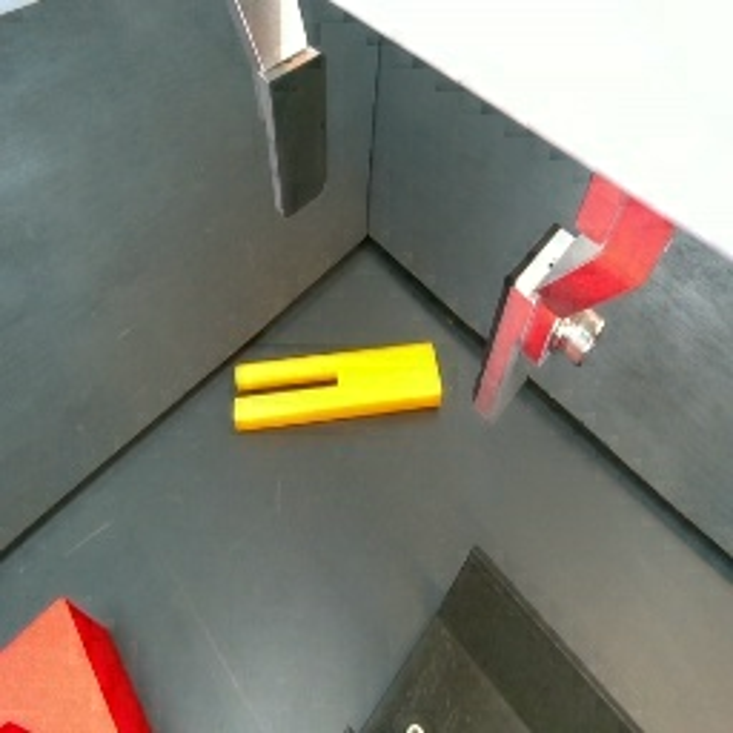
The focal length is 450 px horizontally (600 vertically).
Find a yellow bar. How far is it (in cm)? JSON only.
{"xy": [393, 379], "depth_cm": 33.0}
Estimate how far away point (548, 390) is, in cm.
33.0
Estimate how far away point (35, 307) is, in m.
0.282
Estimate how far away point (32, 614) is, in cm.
26.8
